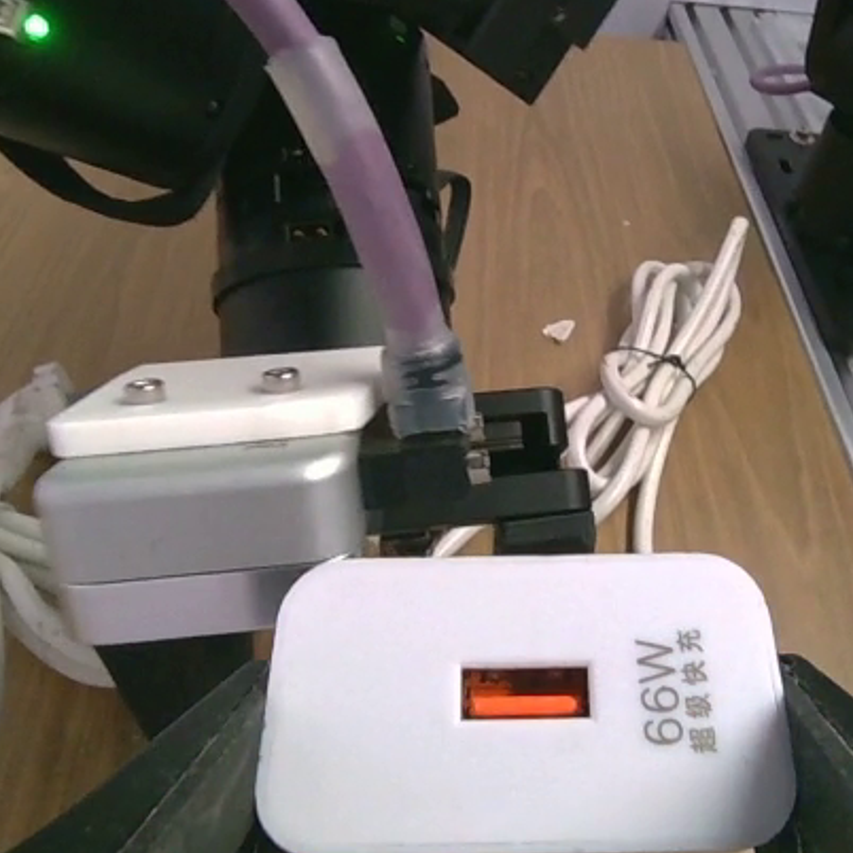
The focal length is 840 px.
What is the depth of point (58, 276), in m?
0.385
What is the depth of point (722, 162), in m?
0.521
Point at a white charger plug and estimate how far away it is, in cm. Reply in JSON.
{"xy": [472, 707], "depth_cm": 8.2}
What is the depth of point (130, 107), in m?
0.157
